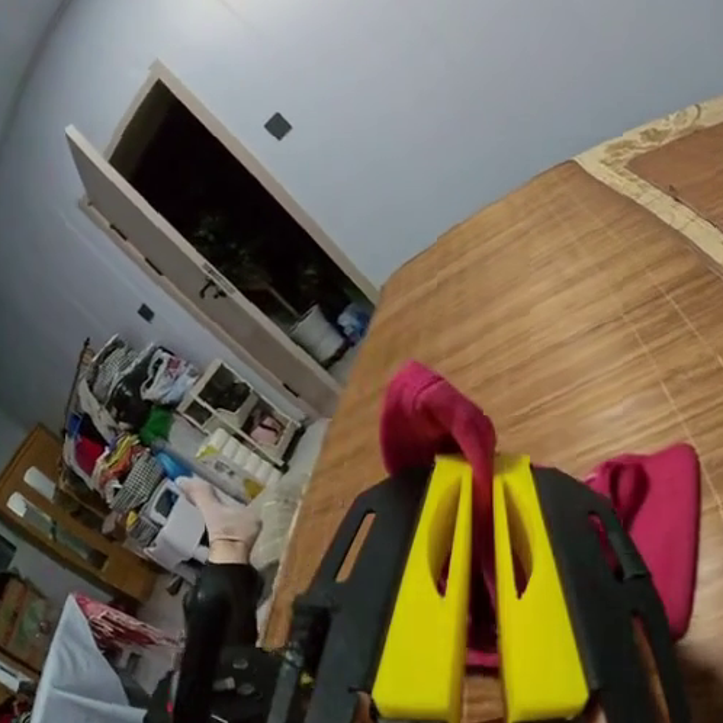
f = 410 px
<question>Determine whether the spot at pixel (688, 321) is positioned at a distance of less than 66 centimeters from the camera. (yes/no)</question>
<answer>Yes.</answer>
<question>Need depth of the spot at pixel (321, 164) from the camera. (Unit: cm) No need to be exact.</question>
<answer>Approx. 206 centimeters.</answer>
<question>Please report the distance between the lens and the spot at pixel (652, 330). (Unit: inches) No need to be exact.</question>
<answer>Approx. 16 inches.</answer>
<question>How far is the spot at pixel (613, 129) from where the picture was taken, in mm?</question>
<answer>Approx. 1463 millimeters.</answer>
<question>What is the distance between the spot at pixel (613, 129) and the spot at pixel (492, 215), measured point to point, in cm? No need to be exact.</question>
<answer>Approx. 88 centimeters.</answer>
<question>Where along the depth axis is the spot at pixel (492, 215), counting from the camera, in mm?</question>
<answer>Approx. 1266 millimeters.</answer>
